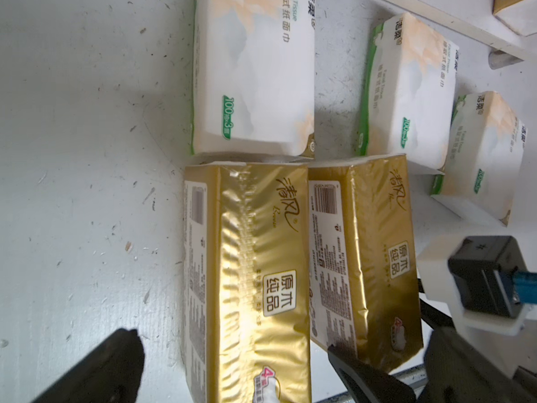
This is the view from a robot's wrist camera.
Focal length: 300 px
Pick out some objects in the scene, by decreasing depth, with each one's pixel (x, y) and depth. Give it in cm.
1. white tissue pack: [408, 97], 28.6 cm
2. gold tissue pack: [364, 300], 19.8 cm

